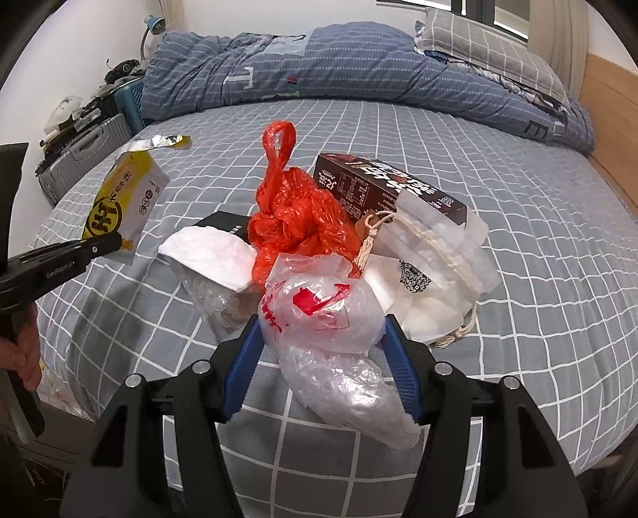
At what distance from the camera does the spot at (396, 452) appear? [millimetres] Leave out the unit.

121

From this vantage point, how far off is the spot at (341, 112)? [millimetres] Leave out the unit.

609

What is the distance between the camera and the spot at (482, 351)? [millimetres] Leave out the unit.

165

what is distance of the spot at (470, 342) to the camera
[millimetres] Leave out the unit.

170

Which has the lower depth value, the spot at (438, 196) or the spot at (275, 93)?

spot at (438, 196)

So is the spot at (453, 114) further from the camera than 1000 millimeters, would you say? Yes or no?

no

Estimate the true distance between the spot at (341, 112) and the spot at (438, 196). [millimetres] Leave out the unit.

526

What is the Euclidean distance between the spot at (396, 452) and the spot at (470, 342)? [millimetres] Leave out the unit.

107

